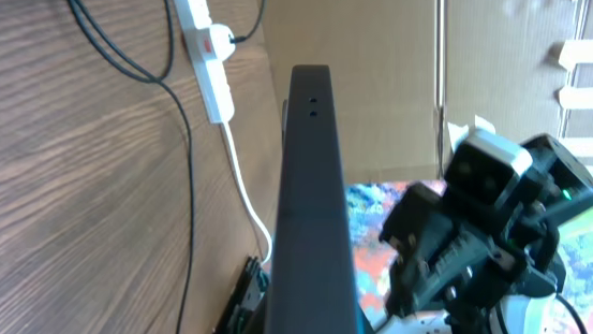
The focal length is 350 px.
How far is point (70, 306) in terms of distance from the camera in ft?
1.03

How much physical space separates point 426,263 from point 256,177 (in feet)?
1.95

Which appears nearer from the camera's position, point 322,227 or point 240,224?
point 322,227

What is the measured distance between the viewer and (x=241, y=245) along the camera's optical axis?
0.68m

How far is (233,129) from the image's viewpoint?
682 mm

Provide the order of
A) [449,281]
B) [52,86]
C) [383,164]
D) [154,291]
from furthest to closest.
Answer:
[383,164], [154,291], [52,86], [449,281]

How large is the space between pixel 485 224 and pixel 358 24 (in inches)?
28.66

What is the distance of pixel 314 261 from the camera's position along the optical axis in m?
0.07

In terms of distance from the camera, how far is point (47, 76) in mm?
311

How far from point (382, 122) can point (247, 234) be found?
1.593ft

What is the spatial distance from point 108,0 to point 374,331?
44.4 cm

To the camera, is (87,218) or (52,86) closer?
(52,86)

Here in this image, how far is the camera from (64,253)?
1.032 ft

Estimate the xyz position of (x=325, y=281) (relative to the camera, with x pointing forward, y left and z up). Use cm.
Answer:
(6.5, -0.6, -2.2)

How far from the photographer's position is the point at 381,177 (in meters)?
1.02

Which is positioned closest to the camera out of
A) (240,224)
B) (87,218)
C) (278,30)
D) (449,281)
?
(449,281)

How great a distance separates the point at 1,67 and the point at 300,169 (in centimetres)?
30.2

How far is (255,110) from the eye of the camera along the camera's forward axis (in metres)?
0.81

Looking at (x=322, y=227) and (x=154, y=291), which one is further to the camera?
(x=154, y=291)

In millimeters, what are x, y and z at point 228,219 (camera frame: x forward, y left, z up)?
(633, 120, -94)

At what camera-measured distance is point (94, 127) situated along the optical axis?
357mm

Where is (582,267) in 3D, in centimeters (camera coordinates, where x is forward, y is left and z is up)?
(101.9, -88.5, -31.2)

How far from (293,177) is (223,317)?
562 mm
